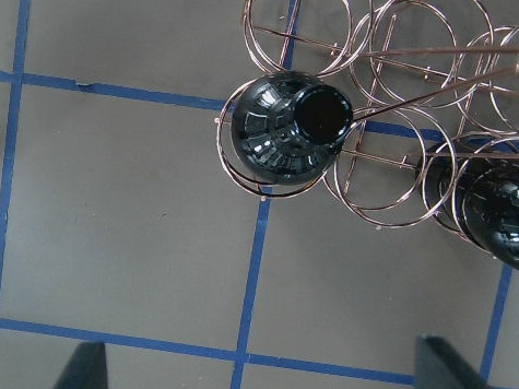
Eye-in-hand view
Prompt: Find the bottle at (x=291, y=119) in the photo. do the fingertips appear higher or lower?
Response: Lower.

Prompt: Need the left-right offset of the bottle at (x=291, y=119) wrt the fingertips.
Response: 1.9 cm right.

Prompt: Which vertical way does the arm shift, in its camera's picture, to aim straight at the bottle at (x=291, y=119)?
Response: Up.

